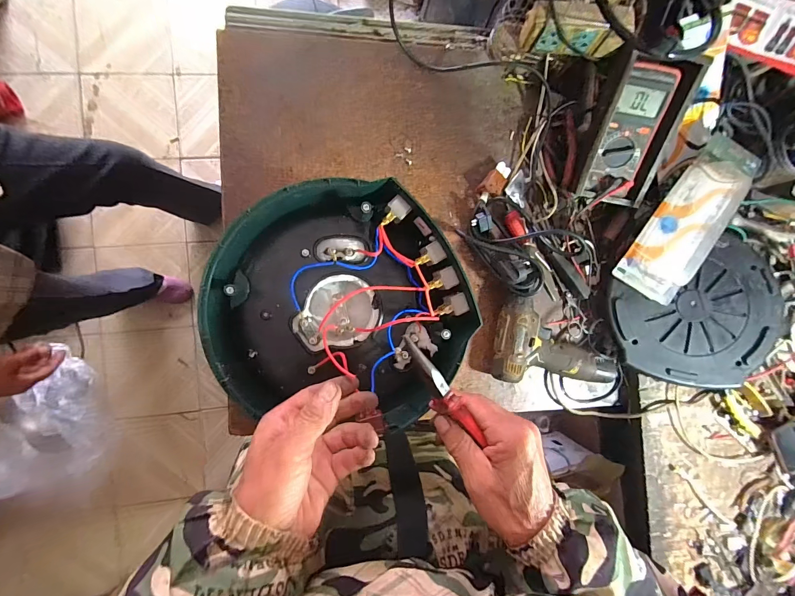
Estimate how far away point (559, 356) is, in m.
0.539
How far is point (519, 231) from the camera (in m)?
0.560
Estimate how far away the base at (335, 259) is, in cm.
38.2
